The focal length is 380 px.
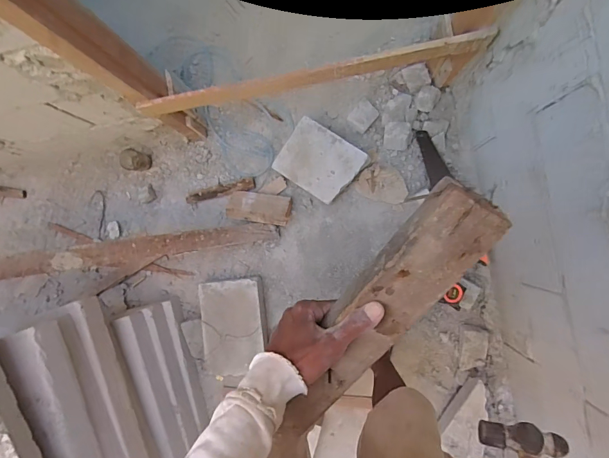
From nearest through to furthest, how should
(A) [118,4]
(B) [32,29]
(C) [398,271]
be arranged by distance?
(C) [398,271] < (B) [32,29] < (A) [118,4]

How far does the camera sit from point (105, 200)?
4.445ft

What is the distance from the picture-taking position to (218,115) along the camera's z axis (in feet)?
4.30

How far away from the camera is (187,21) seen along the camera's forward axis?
4.621 ft

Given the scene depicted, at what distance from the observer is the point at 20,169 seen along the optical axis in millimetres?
1376

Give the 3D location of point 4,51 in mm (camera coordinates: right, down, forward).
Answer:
(-552, -327, 692)

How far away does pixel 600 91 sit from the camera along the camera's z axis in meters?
0.59

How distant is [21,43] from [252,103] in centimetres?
71.0

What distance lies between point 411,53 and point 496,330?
843 mm

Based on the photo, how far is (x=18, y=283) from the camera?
142.2cm

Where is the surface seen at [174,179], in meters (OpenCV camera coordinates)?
(-0.458, -0.175, 1.325)

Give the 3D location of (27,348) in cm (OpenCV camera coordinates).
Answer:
(-59.8, 25.8, 81.3)

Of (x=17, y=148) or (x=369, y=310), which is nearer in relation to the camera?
(x=369, y=310)

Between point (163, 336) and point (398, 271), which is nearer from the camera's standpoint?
point (398, 271)

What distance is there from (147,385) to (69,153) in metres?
0.81

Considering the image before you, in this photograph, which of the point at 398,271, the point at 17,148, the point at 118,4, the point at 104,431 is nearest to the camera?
the point at 398,271

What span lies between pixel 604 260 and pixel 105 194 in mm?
1428

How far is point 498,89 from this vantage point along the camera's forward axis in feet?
3.06

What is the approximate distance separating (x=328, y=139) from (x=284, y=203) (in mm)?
246

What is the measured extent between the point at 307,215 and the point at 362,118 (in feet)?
1.20

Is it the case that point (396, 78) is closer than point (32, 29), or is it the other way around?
point (32, 29)

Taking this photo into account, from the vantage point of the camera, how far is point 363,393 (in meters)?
1.23

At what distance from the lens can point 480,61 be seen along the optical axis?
0.98m
